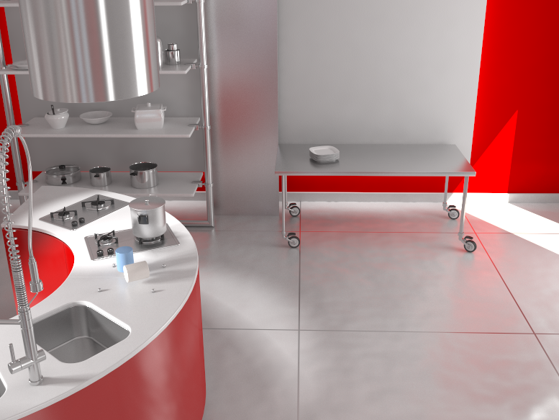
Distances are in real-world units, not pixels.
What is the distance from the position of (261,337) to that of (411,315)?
1.03 m

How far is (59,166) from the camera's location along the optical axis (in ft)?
18.2

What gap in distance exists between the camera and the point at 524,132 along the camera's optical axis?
19.2 feet

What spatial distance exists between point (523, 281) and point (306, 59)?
2465 mm

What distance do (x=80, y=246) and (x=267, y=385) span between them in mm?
1304

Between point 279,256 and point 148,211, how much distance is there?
6.58 feet

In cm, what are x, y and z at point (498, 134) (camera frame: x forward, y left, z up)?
(587, -201, 70)

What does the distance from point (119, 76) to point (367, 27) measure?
2.83m

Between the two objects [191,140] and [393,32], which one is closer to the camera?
[393,32]

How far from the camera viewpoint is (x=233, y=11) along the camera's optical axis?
516 centimetres

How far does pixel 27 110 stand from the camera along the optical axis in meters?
5.62

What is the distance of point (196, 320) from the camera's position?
121 inches

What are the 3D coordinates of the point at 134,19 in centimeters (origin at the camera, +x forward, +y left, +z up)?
(297, 68, 90)

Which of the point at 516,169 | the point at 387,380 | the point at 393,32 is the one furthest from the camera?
the point at 516,169

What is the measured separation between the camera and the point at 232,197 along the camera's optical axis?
19.1 feet

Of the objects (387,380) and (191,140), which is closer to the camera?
(387,380)

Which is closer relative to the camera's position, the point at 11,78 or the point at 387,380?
the point at 387,380

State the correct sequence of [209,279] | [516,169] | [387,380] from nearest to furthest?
1. [387,380]
2. [209,279]
3. [516,169]

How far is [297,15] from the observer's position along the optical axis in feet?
17.1

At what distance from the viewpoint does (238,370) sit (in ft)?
12.4

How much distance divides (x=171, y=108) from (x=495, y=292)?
10.0 feet

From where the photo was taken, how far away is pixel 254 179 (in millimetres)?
5731

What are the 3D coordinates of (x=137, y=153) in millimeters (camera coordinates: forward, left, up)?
(5745, 1289, 515)
